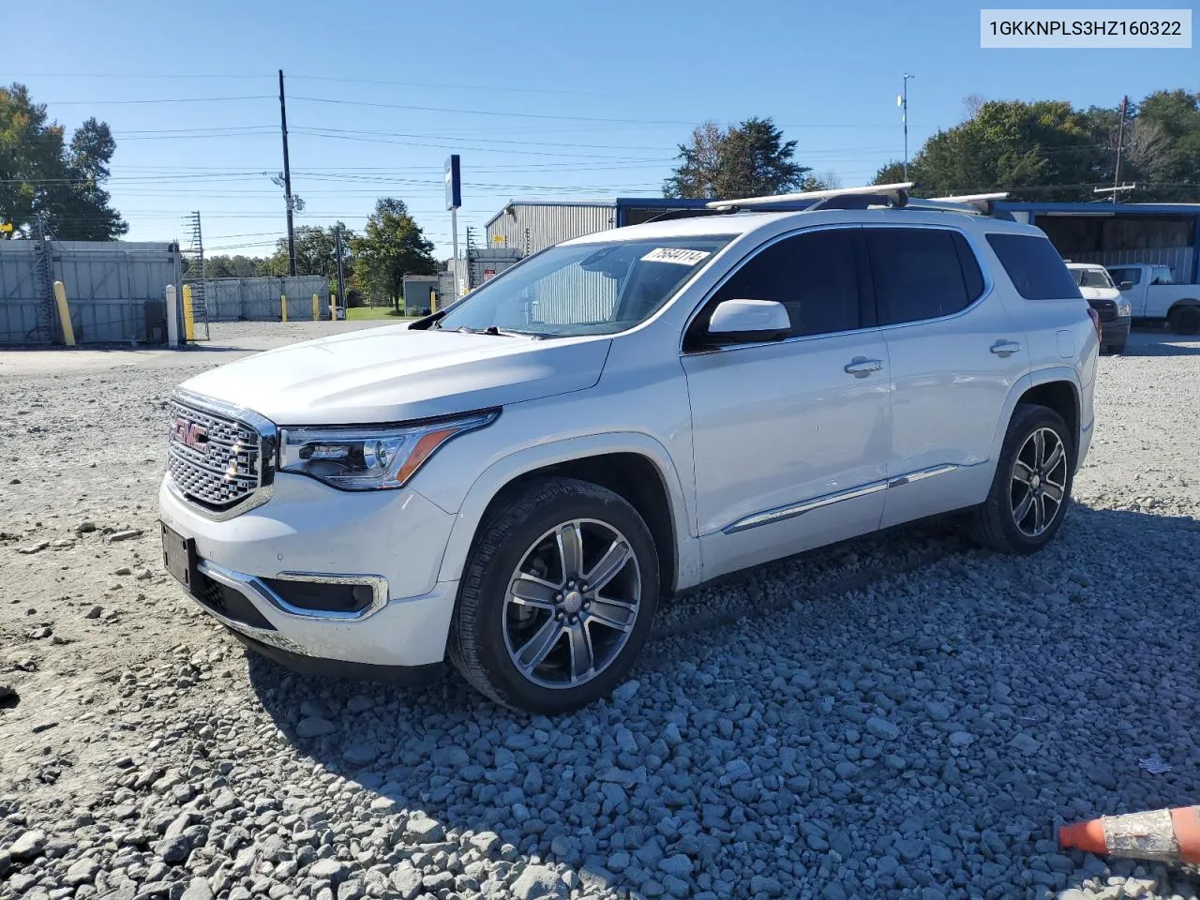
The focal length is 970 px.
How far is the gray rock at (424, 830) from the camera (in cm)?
290.6
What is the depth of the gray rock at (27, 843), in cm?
283.6
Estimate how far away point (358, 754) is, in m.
3.362
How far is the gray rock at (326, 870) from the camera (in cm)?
272.3
